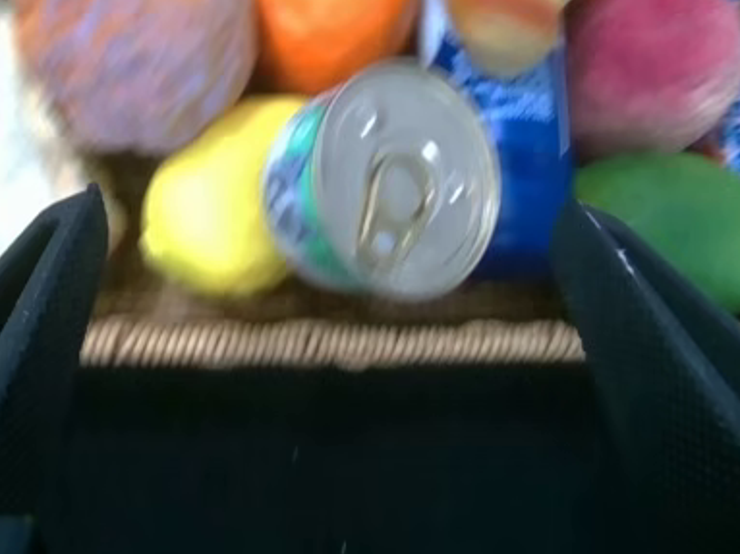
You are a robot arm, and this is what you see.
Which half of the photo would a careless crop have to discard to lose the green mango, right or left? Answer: Right.
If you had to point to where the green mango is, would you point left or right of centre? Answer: Right.
